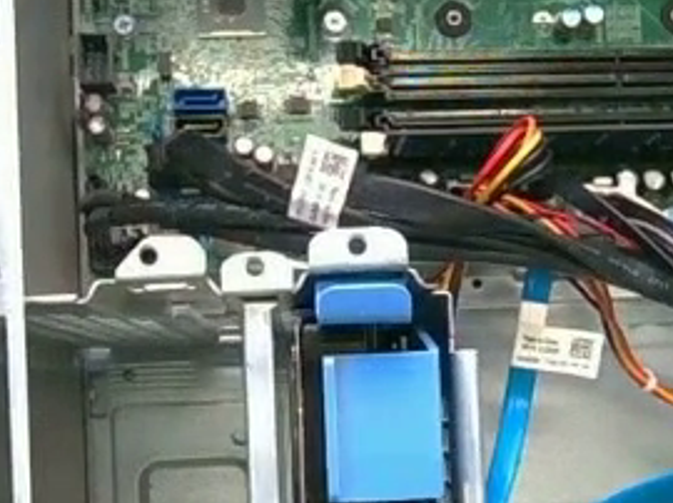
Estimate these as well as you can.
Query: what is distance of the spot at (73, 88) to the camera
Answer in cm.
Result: 31.3 cm.
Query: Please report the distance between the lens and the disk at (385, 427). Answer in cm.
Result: 17.2 cm.
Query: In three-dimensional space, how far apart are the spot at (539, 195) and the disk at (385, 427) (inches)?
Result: 5.0 in.
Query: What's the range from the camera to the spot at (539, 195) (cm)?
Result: 28.1 cm.
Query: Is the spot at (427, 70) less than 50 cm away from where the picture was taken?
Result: Yes.
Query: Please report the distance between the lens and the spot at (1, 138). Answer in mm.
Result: 166 mm.
